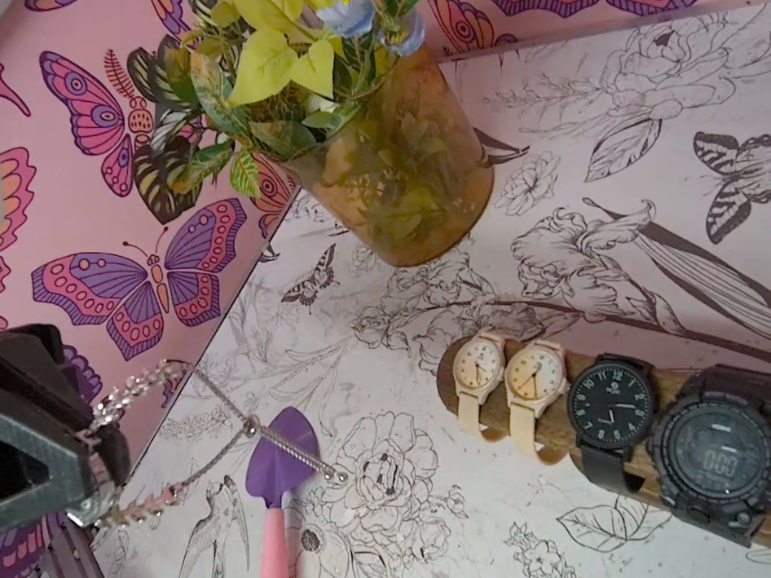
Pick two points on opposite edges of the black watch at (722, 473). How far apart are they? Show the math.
Real span ≈ 6.4 cm
Edge pixels: (710, 530), (745, 370)
Span in the image = √((745 − 710)² + (530 − 370)²) = 164 px
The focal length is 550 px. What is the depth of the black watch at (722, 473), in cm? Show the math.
Depth = focal length × real span / span in the image = 550 × 6.4 / 164 = 21.5 cm
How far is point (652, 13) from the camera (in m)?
0.516
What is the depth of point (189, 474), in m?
0.627
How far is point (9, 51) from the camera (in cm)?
61.3
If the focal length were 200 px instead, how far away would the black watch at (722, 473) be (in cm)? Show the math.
Depth = focal length × real span / span in the image = 200 × 6.4 / 164 = 7.8 cm
